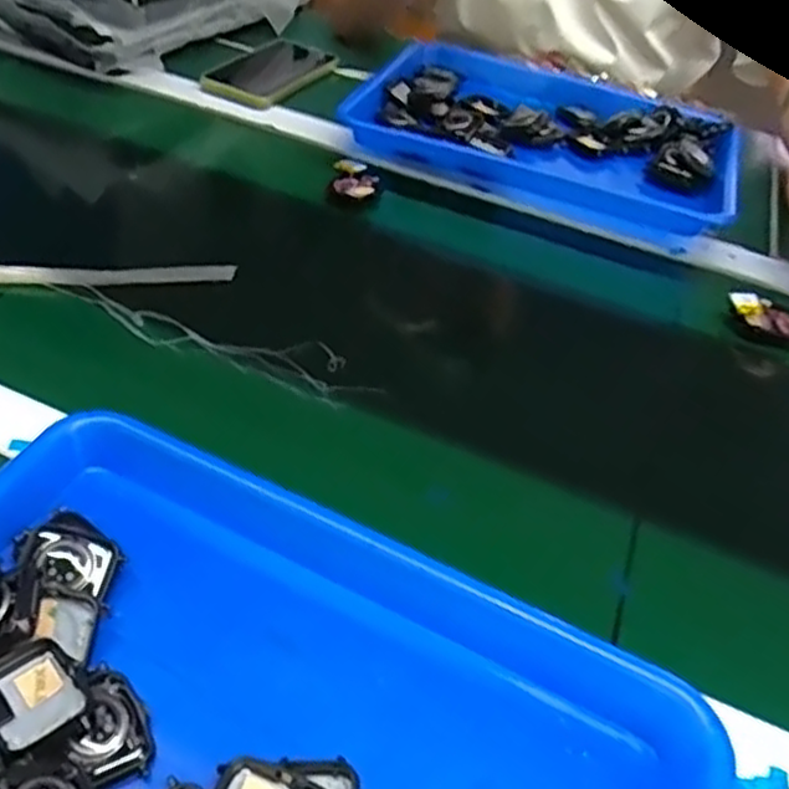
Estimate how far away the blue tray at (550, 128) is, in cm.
76.5
